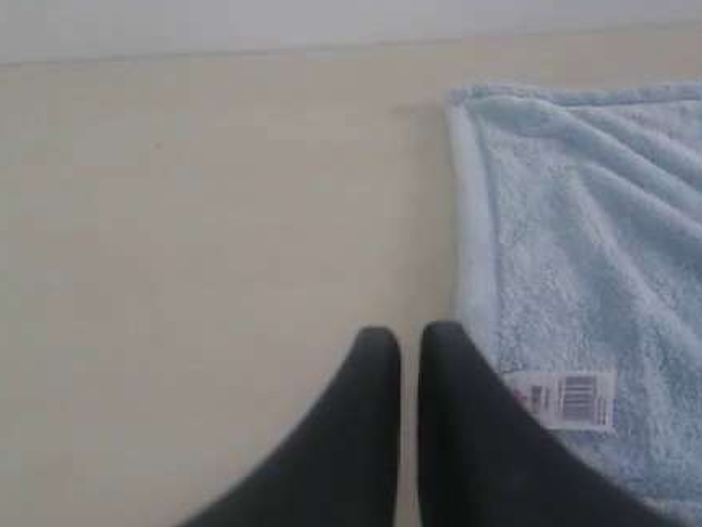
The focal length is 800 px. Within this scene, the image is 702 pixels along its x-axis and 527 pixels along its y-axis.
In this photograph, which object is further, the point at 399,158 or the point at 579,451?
the point at 399,158

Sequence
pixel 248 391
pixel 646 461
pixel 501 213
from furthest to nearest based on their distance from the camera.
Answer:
pixel 501 213 > pixel 248 391 > pixel 646 461

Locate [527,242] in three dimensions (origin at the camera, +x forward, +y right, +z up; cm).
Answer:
(42.7, 9.6, 1.1)

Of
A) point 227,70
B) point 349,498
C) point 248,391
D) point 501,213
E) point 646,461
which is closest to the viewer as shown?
point 349,498

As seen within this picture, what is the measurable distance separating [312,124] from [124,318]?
218mm

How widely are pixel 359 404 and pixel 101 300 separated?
37.4 centimetres

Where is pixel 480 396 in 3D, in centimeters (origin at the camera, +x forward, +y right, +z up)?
(9.3, 1.5, -1.5)

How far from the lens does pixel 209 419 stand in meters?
0.362

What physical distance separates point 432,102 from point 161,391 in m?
0.304

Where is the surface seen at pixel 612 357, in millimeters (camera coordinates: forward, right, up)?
(349, 115, -41)

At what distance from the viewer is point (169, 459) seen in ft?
1.138

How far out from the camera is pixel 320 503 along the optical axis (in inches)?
2.77

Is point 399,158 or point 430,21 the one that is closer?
point 399,158

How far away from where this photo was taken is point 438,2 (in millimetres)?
650

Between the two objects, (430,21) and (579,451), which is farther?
(430,21)

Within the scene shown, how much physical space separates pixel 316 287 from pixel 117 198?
174 millimetres

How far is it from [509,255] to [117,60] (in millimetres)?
451

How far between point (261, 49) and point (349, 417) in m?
0.643

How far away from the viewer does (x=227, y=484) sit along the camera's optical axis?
0.332m

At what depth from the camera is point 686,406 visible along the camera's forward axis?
1.065 feet

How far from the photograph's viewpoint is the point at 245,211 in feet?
1.616

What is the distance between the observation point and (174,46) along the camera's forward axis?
2.299 ft

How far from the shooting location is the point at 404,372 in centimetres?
10.4
